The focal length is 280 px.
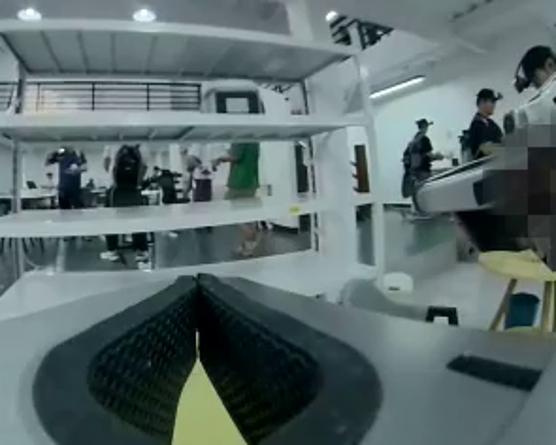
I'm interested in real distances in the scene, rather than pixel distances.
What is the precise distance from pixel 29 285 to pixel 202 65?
1.529m

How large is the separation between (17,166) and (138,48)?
95.0 centimetres

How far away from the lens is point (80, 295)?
3.685ft

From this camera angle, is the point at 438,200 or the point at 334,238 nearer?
the point at 438,200

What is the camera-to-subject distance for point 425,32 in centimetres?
271.0

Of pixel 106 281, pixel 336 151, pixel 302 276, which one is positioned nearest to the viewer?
pixel 106 281

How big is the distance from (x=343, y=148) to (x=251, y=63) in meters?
0.921

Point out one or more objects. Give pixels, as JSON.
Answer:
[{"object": "yellow stool", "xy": [536, 270]}, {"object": "white shelving rack", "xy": [159, 214]}]

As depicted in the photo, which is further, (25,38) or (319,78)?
(319,78)

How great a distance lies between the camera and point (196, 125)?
108.0 centimetres

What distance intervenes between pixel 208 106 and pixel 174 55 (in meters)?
0.351

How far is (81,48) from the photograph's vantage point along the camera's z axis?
3.095 ft

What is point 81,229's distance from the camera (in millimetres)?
902

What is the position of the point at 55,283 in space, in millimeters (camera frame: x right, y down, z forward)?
(-1053, 378, 1172)

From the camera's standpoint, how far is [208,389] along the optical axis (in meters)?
0.553

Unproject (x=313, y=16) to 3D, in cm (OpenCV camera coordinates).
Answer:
(36.8, -151.9, 185.9)

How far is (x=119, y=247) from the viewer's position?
3069 mm

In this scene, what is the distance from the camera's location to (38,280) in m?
1.166
